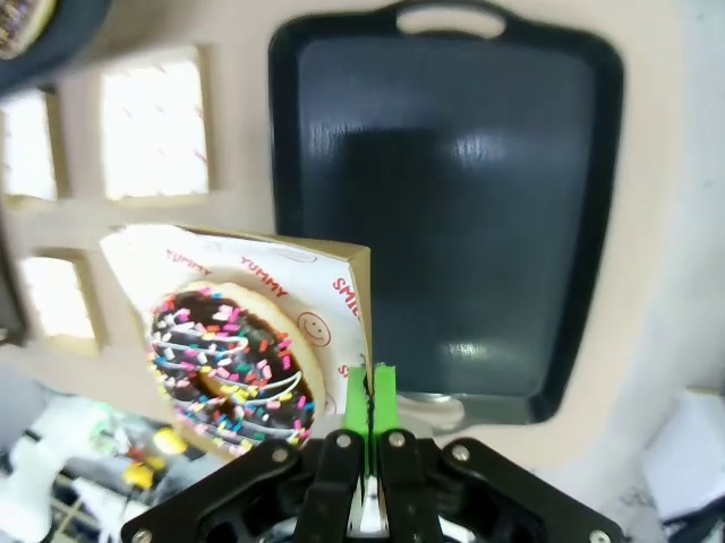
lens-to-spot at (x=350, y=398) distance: 5 inches
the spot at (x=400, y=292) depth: 15 inches
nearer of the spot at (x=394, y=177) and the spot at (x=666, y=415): The spot at (x=394, y=177)
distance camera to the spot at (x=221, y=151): 14 inches
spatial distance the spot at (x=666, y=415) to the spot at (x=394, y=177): 73 inches
